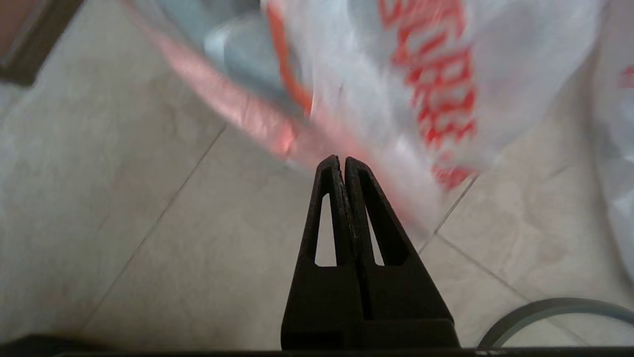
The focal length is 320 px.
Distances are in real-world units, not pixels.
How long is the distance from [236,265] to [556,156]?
425 mm

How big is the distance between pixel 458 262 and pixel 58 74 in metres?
0.647

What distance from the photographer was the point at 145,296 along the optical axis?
448 mm

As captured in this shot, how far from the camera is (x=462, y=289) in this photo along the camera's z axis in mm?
389

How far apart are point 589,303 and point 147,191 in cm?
58.0

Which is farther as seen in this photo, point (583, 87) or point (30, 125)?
point (30, 125)

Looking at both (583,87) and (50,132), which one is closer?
(583,87)

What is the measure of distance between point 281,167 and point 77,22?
406 millimetres

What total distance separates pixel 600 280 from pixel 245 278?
16.93 inches

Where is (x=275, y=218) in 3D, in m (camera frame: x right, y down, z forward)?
(-0.056, 0.053, 0.427)

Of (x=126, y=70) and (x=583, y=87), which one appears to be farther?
(x=126, y=70)

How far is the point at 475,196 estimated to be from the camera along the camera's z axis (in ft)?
1.285

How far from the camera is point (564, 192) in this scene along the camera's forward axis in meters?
0.376

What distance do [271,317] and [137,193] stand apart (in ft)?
0.852

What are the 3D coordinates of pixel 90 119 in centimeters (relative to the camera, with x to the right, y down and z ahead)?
(-34.5, -9.1, 48.3)

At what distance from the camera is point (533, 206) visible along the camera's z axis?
0.381 meters

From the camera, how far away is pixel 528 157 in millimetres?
383

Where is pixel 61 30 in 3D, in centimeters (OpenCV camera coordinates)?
(-40.0, -23.3, 49.6)

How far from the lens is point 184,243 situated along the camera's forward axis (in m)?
0.445

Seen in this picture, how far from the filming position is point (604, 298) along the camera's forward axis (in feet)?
1.196

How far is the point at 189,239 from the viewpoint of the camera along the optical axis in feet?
1.457
